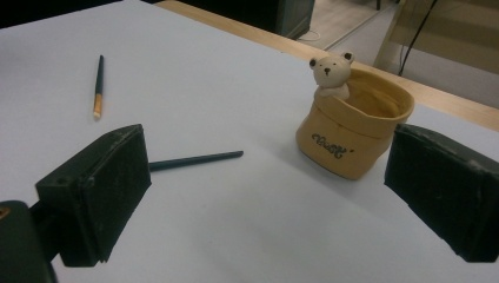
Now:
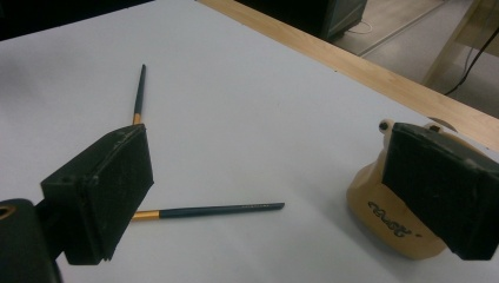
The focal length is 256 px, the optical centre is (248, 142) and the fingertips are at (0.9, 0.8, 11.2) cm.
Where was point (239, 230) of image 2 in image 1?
[204, 176]
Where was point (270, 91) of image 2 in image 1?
[224, 71]
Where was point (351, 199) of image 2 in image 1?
[299, 141]
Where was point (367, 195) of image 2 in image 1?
[311, 129]
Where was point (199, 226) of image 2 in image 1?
[167, 176]
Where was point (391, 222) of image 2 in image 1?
[330, 146]
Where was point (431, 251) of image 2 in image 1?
[364, 167]
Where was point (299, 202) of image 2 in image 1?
[255, 149]
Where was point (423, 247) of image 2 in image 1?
[357, 163]
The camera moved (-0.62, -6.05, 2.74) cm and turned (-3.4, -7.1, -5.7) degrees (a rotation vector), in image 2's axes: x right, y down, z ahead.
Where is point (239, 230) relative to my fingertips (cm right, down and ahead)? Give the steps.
Match in image 1: (204, 176)
Lens distortion: small
Without the rotation = (204, 176) rotated by (3.4, 7.1, 5.7) degrees = (234, 157)
Shift in y = 157 - 230 = -73 px
Pixels from centre = 157 - 142 = 15 px
Depth = (focal length × move down - pixels from centre × move ahead) / shift = (256 × (-6.05) - 15 × 2.74) / (-73) = (-1548.8 - 41.1) / (-73) = -1589.9 / (-73) = 21.8 cm
Right of the camera = (x - centre x) × depth / focal length = (239 - 248) × 21.8 / 256 = -0.8 cm
Down from the camera = (y - centre y) × depth / focal length = (230 - 142) × 21.8 / 256 = 7.5 cm
From the fingertips = (right, down, depth) - fingertips = (-0.8, 7.5, 21.8) - (0.9, 0.8, 11.2) = (-1.7, 6.7, 10.6) cm
Between the fingers? no
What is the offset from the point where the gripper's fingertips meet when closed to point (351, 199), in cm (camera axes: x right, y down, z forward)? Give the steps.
Match in image 1: (299, 141)
Lens distortion: small
Without the rotation = (299, 141) rotated by (3.4, 7.1, 5.7) degrees = (334, 132)
Shift in y = 132 - 199 = -67 px
Pixels from centre = 132 - 142 = -10 px
Depth = (focal length × move down - pixels from centre × move ahead) / shift = (256 × (-6.05) - (-10) × 2.74) / (-67) = (-1548.8 - (-27.4)) / (-67) = -1521.4 / (-67) = 22.7 cm
Right of the camera = (x - centre x) × depth / focal length = (351 - 248) × 22.7 / 256 = 9.1 cm
Down from the camera = (y - centre y) × depth / focal length = (199 - 142) × 22.7 / 256 = 5.1 cm
From the fingertips = (right, down, depth) - fingertips = (9.1, 5.1, 22.7) - (0.9, 0.8, 11.2) = (8.2, 4.3, 11.5) cm
Between the fingers? no
